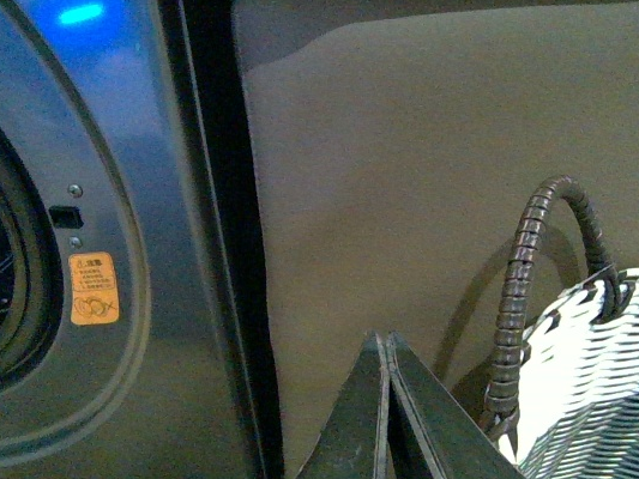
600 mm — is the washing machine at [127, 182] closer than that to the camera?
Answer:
Yes
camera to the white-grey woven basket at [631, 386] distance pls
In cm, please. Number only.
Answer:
33.9
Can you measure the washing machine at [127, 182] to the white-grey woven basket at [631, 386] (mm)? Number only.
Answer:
374
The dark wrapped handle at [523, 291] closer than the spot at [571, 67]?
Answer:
Yes
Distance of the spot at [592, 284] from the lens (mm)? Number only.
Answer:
265
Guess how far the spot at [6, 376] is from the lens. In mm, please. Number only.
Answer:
406
